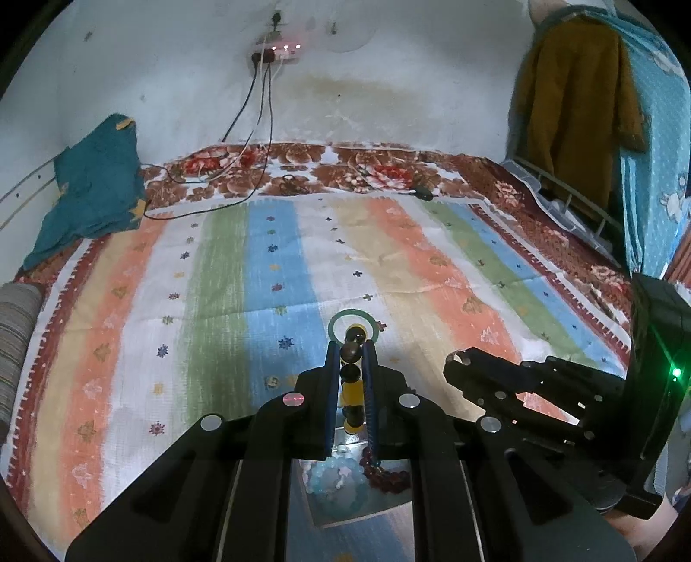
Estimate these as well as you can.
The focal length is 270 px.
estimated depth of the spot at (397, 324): 0.40 m
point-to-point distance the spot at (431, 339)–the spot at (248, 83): 0.96 m
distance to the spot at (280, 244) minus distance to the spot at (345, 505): 0.33 m
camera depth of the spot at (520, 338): 0.41 m
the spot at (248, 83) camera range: 0.67 m
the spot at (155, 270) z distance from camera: 0.42 m
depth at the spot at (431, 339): 0.39 m
